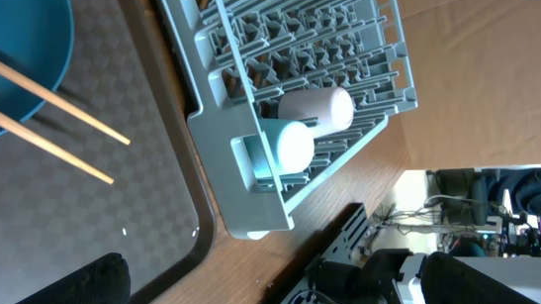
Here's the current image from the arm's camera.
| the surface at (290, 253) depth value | 490 mm |
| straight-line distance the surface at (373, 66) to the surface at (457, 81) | 236 mm |
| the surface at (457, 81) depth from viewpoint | 760 mm |
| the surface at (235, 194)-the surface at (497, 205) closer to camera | The surface at (235, 194) |
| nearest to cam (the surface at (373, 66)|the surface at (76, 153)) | The surface at (76, 153) |
